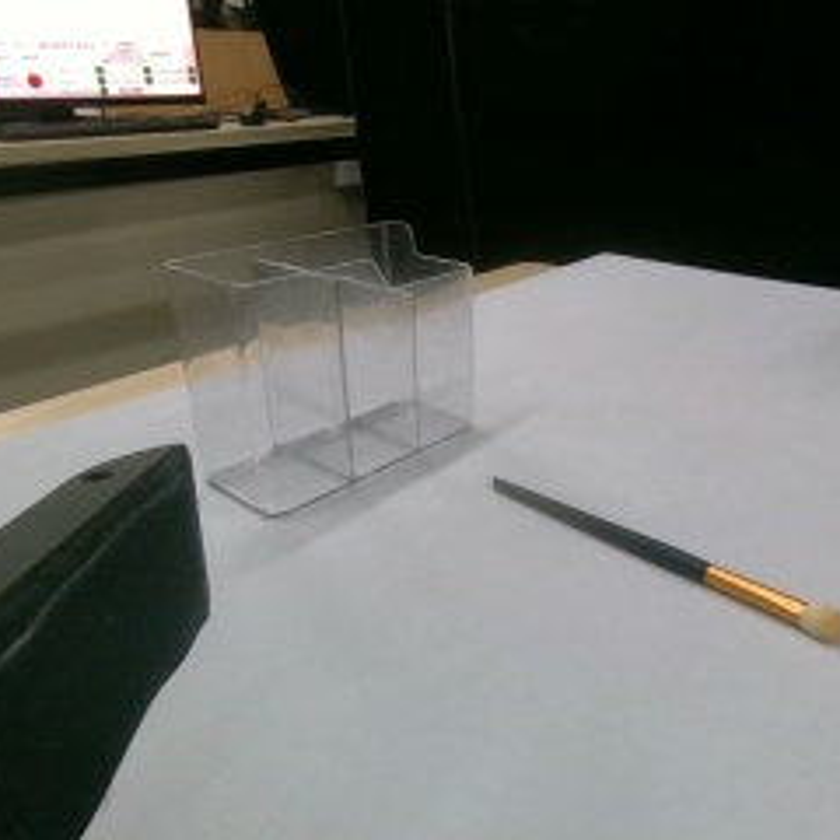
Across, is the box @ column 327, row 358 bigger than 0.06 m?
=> yes
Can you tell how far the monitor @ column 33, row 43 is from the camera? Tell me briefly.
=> 1.525 m or so.
